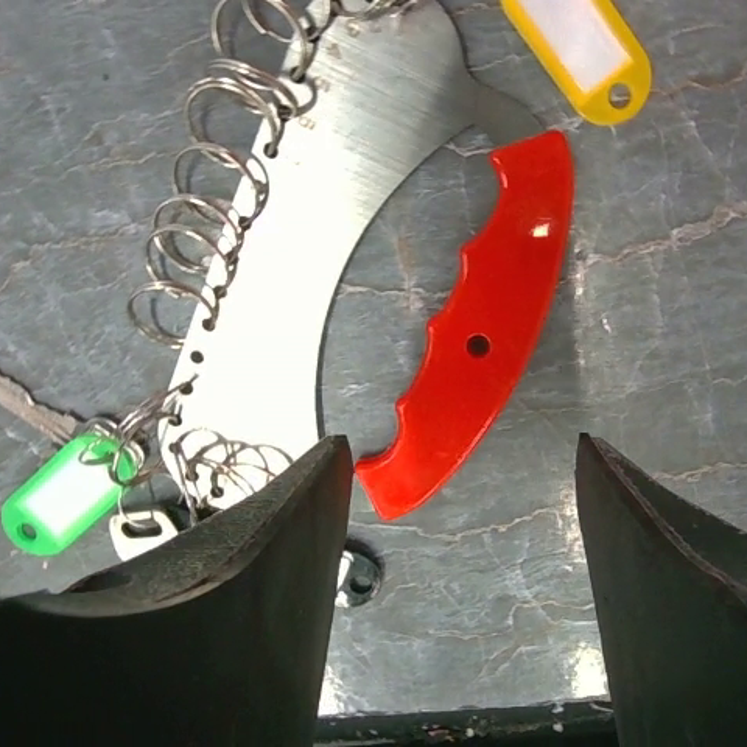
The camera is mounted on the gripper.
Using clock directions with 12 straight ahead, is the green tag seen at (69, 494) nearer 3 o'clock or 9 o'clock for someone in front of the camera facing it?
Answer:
3 o'clock.
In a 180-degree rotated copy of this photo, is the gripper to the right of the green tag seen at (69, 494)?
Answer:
No.
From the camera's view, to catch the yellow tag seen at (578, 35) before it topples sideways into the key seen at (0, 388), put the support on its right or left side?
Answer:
Left.
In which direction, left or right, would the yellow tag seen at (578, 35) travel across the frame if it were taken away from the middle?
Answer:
Right.
